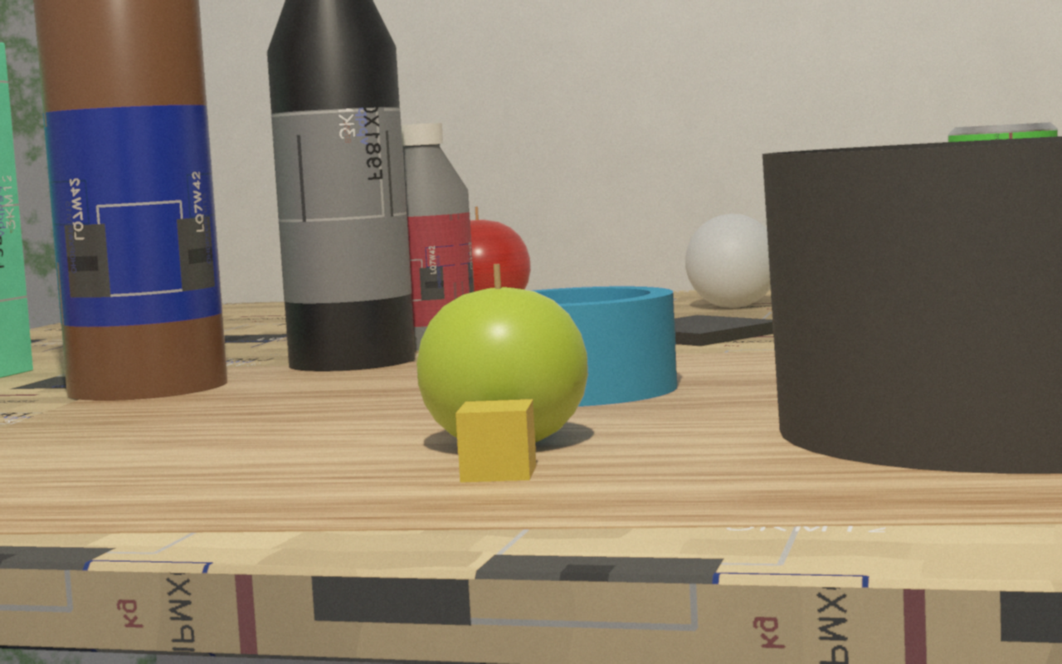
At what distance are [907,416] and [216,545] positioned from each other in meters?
0.248

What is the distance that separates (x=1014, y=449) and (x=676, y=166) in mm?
780

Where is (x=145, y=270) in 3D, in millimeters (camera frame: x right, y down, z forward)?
(-205, -33, 860)

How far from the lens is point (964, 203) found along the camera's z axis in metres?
0.560

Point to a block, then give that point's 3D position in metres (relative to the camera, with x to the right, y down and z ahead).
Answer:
[496, 441], at (-0.013, 0.040, 0.600)

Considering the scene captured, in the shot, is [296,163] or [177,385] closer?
[177,385]

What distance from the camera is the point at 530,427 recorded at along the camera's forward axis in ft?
2.006

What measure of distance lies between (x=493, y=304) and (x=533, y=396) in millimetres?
41

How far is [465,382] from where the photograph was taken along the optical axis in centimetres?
64.0

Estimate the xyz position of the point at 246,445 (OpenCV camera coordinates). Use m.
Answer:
(-0.124, 0.050, 0.708)

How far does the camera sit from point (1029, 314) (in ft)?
1.833

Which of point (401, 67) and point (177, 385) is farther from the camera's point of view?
point (401, 67)

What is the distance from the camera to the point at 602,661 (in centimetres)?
47.0

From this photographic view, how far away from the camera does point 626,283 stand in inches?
53.05

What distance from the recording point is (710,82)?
1.309 m

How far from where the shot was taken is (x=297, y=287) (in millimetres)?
941

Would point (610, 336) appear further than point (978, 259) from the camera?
Yes

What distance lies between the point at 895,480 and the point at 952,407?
0.110ft
